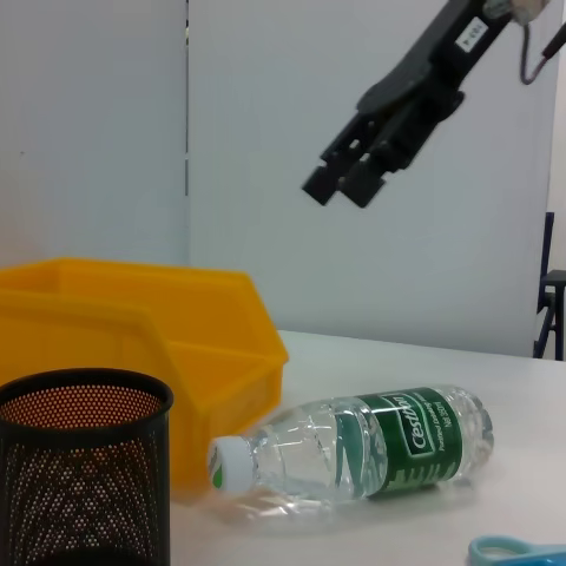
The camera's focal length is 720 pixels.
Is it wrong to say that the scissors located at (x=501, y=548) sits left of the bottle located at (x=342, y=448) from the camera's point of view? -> Yes
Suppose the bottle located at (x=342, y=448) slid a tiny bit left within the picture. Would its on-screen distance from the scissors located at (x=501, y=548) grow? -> Yes
